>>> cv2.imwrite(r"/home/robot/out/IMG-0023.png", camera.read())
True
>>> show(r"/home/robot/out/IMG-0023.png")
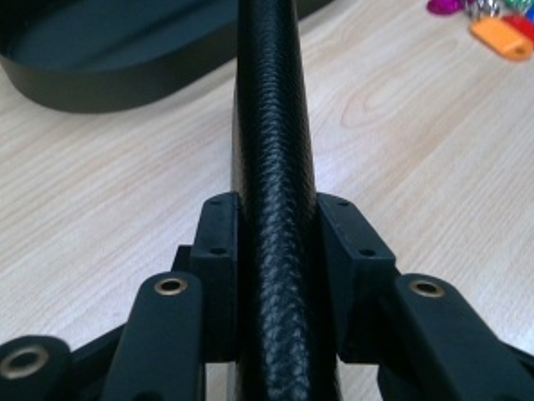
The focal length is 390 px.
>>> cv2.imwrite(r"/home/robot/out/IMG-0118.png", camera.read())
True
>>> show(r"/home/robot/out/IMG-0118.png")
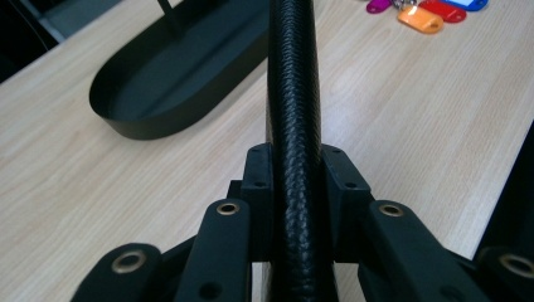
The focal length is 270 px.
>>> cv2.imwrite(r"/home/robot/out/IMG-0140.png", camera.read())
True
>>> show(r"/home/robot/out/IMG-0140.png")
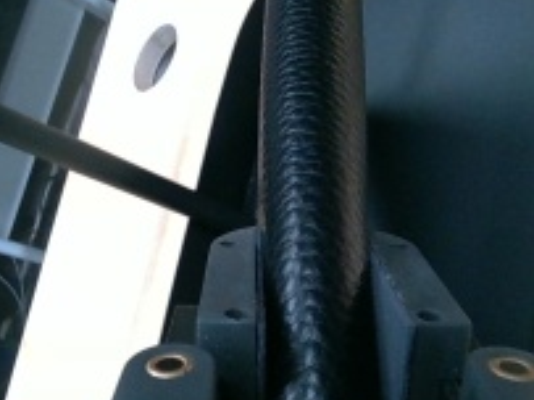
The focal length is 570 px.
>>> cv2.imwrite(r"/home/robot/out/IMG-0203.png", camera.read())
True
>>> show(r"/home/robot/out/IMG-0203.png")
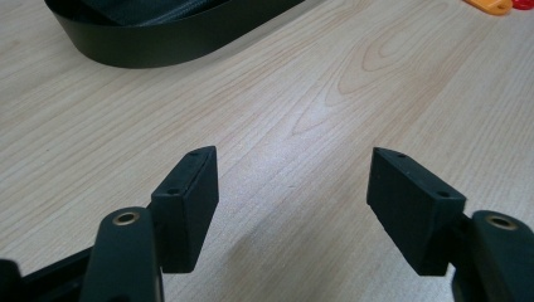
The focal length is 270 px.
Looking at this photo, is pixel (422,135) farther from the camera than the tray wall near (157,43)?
nope
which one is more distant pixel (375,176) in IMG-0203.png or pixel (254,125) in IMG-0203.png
pixel (254,125) in IMG-0203.png
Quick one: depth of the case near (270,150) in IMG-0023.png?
~106 millimetres
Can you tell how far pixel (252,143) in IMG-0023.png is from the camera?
~112 millimetres
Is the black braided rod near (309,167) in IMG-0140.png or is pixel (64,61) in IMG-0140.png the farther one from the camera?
pixel (64,61) in IMG-0140.png
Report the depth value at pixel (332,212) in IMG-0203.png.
~127 millimetres
